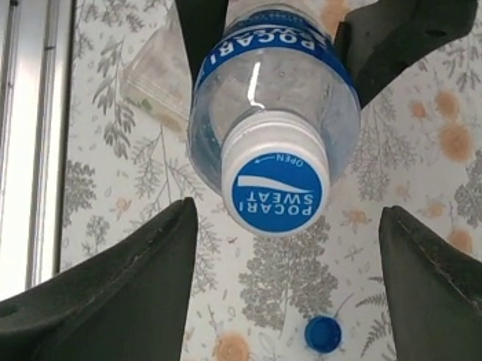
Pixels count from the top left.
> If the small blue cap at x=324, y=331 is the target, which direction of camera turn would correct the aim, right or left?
Right.
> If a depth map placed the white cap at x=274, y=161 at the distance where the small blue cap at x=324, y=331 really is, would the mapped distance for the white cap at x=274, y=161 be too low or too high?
Too high.
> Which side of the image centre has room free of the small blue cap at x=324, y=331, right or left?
Left.
